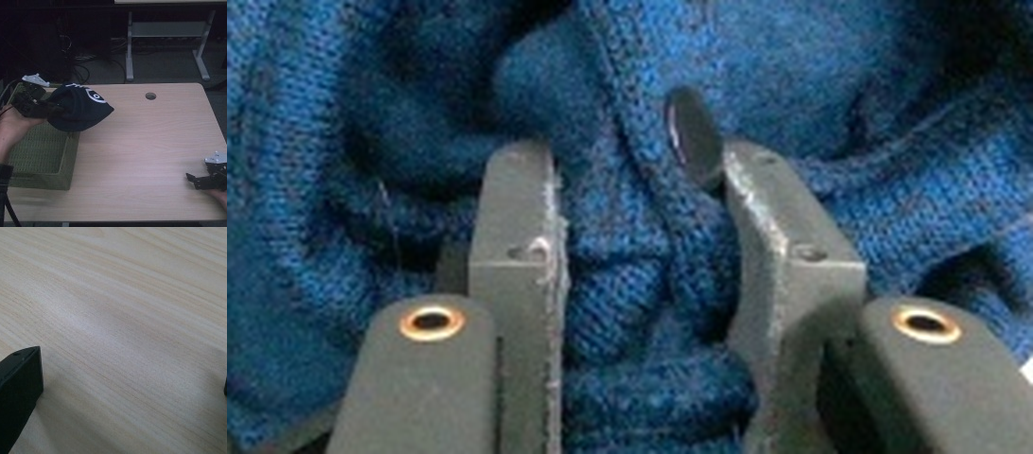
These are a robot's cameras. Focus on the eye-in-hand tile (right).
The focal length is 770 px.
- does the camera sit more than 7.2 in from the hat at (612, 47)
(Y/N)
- N
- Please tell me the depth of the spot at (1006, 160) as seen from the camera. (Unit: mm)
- It's about 95 mm away.
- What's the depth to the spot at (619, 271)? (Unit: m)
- Roughly 0.091 m.
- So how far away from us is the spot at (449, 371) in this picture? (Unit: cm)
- The depth is 6.2 cm.
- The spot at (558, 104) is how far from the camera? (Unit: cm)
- It's 9.7 cm away.
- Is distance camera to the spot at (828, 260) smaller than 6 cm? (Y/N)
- N
